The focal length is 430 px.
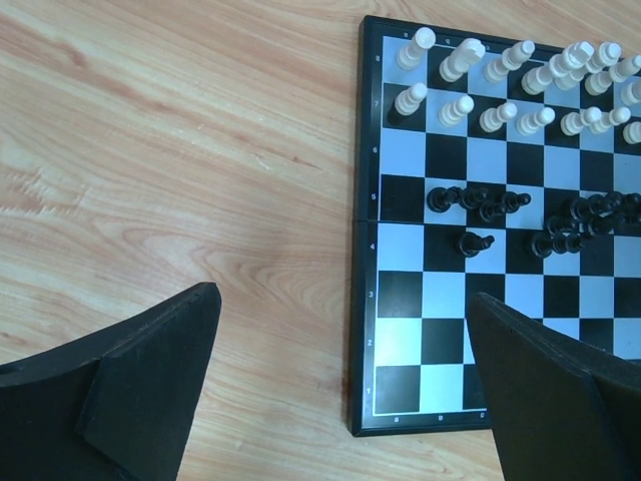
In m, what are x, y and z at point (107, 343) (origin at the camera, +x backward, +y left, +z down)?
(-0.094, 0.045, 0.022)

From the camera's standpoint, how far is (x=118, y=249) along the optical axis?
0.275 meters

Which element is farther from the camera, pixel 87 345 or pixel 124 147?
pixel 124 147

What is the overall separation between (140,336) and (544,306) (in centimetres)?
29.1

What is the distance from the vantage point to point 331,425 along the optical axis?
11.48 inches

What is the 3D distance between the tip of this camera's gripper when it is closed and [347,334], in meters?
0.155

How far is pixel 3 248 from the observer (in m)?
0.264

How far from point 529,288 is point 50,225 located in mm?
319

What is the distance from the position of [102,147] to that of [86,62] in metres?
0.054

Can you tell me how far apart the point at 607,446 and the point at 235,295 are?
0.792 ft

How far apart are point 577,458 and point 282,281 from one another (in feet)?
0.747

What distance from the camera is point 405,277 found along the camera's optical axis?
0.289 meters

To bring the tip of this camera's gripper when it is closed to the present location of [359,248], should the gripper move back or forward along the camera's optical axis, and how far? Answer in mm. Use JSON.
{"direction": "forward", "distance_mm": 138}

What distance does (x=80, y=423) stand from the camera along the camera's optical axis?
7.5 cm

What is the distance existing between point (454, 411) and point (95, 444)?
26.1cm

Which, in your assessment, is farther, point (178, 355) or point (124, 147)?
point (124, 147)

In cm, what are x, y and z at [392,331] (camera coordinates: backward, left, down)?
(-28.5, -4.8, 6.0)

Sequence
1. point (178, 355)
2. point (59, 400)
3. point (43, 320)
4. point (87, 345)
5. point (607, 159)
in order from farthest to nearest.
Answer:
point (607, 159) → point (43, 320) → point (178, 355) → point (87, 345) → point (59, 400)

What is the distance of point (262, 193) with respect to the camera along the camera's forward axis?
292mm

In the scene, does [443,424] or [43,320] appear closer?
[43,320]

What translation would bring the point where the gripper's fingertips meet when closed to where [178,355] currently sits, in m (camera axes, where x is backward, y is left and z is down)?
(0.031, 0.045, 0.011)

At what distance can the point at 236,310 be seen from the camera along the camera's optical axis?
0.285 metres

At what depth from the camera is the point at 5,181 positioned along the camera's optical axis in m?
0.265

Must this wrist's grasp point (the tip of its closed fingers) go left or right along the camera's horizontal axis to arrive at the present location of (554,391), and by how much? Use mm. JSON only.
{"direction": "right", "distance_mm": 40}

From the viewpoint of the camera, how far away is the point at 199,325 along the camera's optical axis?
0.133 meters

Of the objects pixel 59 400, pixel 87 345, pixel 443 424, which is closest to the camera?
pixel 59 400

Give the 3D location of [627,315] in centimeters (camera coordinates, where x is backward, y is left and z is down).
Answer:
(-31.8, -23.7, 5.8)
